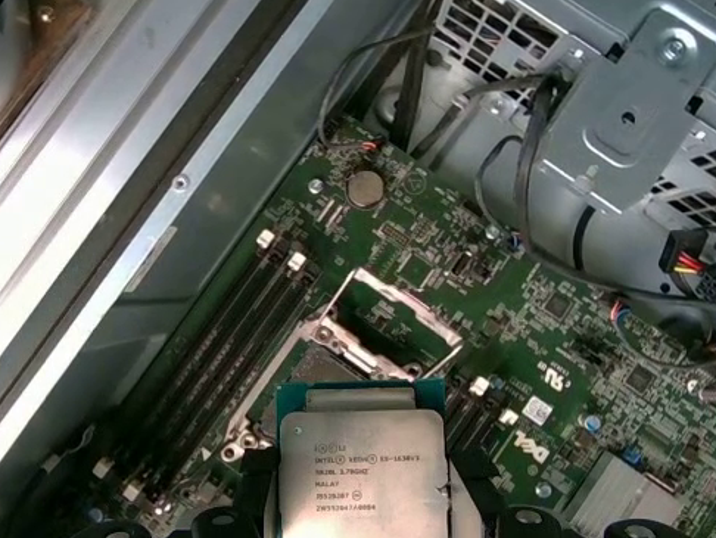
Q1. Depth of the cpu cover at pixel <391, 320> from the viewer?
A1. 32.3 centimeters.

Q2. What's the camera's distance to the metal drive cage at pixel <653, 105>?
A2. 24.7 centimeters.

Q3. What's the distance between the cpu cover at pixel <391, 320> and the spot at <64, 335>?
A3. 18.6 centimeters.

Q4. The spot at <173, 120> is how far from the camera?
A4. 17.5 centimeters.

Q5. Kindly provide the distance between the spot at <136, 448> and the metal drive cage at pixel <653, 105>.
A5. 30.5 centimeters.

